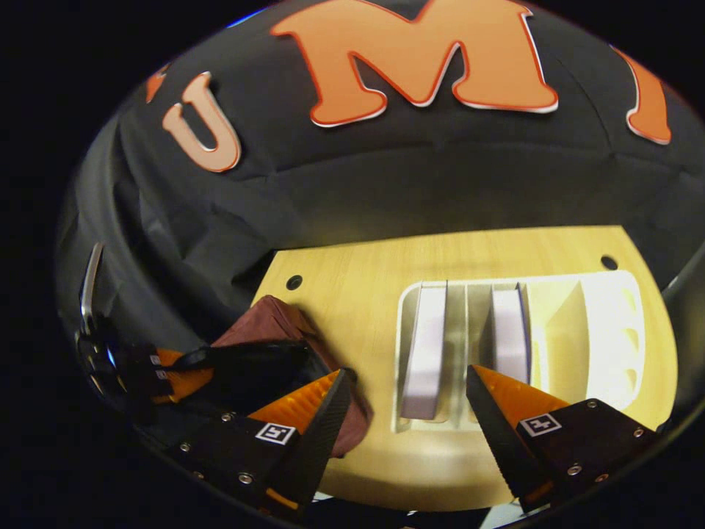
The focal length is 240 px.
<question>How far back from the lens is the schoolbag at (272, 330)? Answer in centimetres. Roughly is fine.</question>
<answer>45 cm</answer>
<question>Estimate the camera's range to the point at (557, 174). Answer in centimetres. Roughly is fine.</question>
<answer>29 cm</answer>
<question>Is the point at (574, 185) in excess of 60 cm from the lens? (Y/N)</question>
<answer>N</answer>
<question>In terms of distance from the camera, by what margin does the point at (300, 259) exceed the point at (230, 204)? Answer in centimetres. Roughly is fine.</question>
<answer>11 cm</answer>
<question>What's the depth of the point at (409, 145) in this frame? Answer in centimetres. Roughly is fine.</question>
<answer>34 cm</answer>
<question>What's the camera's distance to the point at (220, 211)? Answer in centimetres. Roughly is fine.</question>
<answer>67 cm</answer>
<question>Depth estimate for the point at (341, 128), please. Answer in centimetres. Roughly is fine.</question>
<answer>33 cm</answer>
